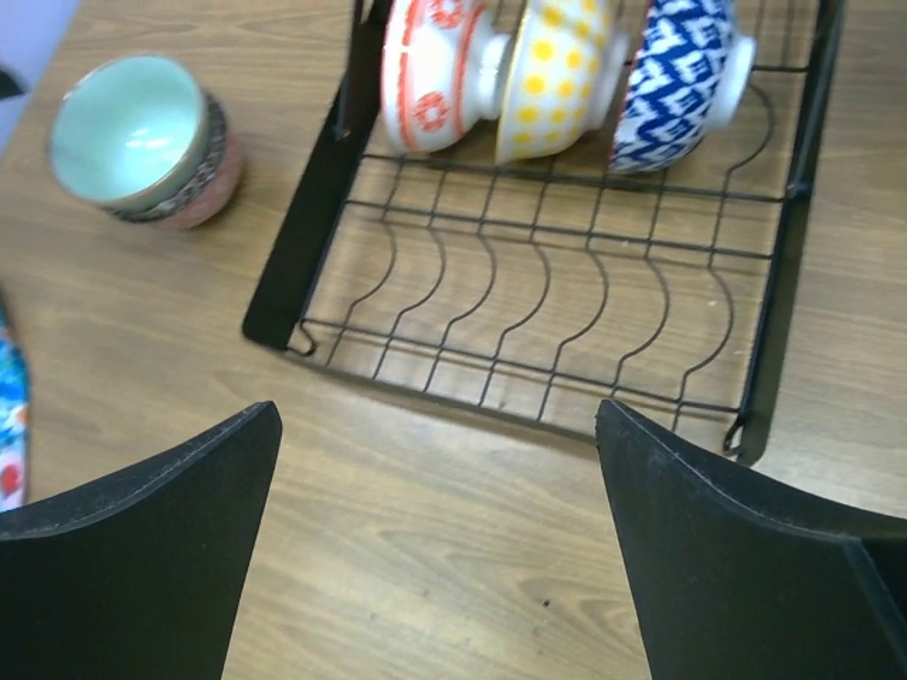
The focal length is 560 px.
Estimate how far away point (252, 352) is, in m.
0.409
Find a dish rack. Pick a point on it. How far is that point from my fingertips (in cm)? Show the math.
Where the fingertips would meet: pixel (434, 416), depth: about 14.9 cm
Dish rack: pixel (530, 291), depth: about 36.4 cm
Forward = object depth - fingertip depth = 36.4 - 14.9 = 21.5 cm
Right of the fingertips: about 5.4 cm
Down from the fingertips: about -5.4 cm
Distance = sqrt(forward^2 + right^2 + down^2) = sqrt(21.5^2 + 5.4^2 + (-5.4)^2) = 22.8 cm
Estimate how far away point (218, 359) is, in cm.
41.6
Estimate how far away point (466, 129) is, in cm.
35.9
